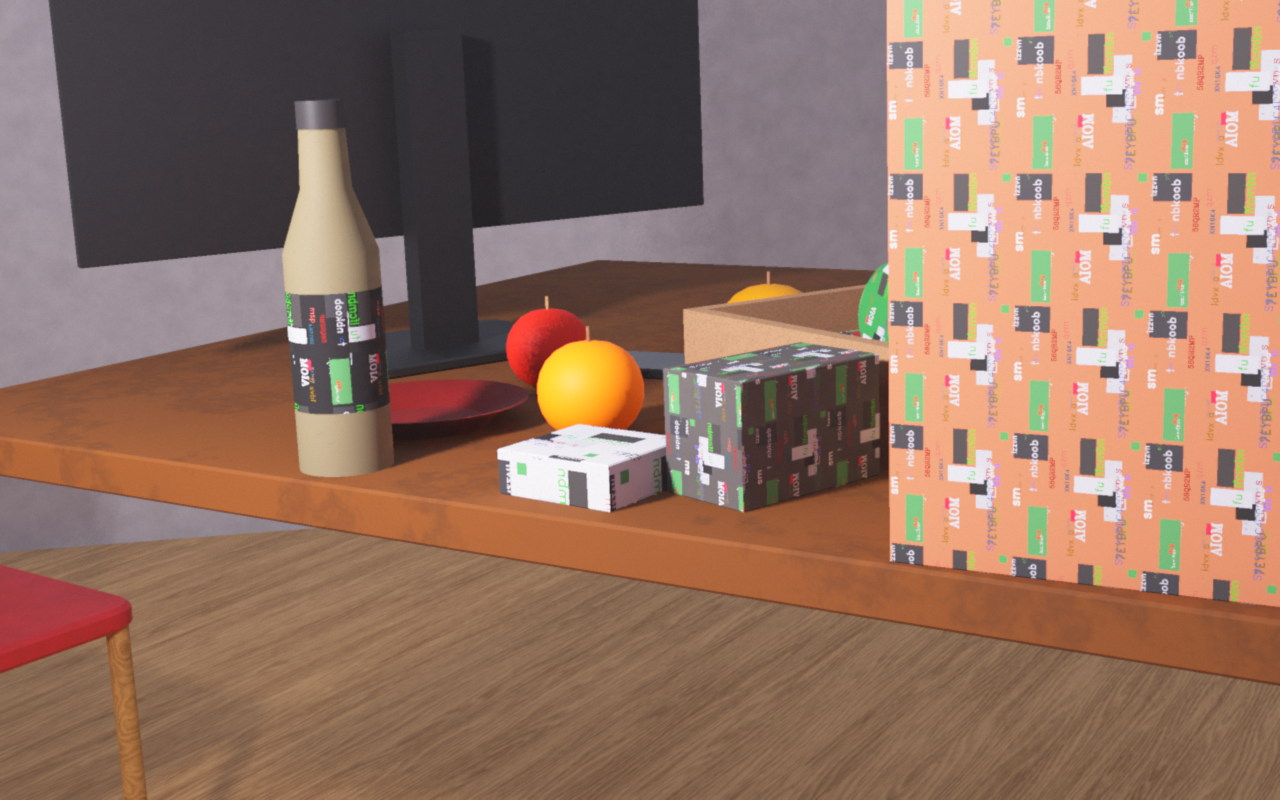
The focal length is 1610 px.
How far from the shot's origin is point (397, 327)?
1.589 m

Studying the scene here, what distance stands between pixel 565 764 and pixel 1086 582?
1.899m

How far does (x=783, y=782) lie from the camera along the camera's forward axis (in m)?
2.459

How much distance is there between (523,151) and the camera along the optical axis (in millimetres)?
1454

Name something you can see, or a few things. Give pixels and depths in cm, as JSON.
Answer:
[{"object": "bottle", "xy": [335, 309], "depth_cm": 98.4}, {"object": "plate", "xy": [448, 405], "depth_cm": 118.3}]

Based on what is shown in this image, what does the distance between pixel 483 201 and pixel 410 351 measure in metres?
0.155

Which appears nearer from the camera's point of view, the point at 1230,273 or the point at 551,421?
the point at 1230,273

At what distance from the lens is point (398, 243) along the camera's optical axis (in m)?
3.841

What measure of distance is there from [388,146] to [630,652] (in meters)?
1.803

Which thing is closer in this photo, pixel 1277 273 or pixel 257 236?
pixel 1277 273

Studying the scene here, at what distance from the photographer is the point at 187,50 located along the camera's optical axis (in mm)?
1262

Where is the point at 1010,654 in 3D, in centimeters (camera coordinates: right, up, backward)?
(67.9, -46.7, -294.5)

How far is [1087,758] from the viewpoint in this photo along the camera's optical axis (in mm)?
2502

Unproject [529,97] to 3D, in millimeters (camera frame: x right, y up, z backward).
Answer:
(-100, 273, -1450)

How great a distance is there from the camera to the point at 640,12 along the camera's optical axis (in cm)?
150.7

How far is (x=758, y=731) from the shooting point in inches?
104.31

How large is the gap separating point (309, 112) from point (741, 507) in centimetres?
35.7

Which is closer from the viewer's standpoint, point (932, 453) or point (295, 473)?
point (932, 453)
